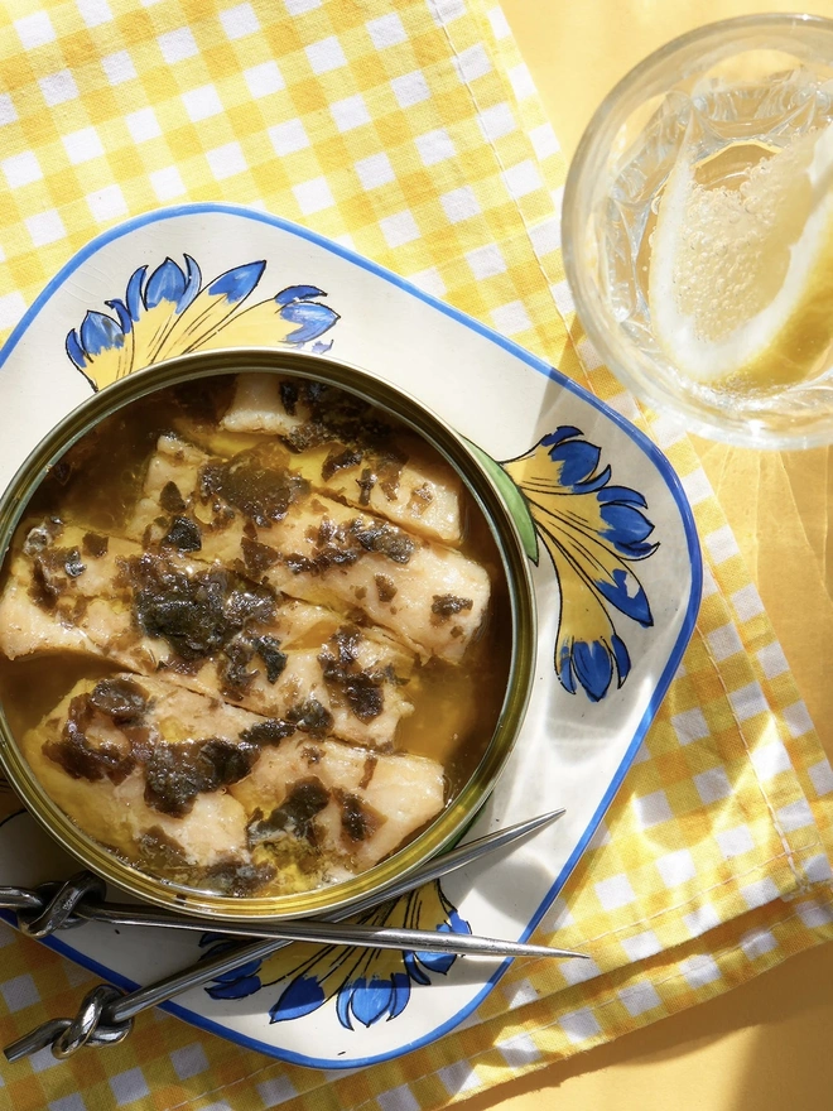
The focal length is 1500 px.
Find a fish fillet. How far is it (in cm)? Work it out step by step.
Pixel: (222, 787)
Endpoints: (22, 745), (427, 821)
Size in the image = √((427 − 22)² + (821 − 745)²) = 412 px
Actual size ≈ 6.5 cm
Depth = focal length × actual size ÷ size in the image = 1500 × 6.5 ÷ 412 = 23.7 cm
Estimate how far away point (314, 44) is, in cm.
25.6
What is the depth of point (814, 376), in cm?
25.0
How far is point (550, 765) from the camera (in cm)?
25.1
